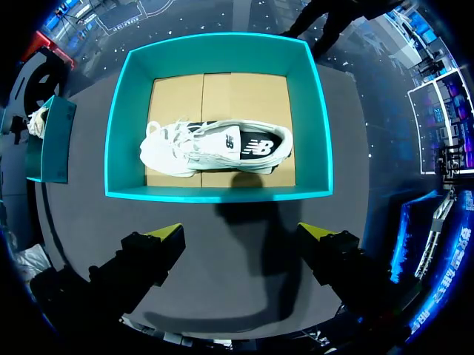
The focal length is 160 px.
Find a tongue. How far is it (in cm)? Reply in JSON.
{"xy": [221, 140], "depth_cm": 24.0}
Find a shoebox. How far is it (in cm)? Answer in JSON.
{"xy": [211, 77], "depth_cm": 33.8}
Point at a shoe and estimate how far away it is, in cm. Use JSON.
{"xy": [180, 148], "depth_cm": 23.8}
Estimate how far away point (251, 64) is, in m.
0.309
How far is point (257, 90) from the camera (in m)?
0.344
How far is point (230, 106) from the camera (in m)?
0.340
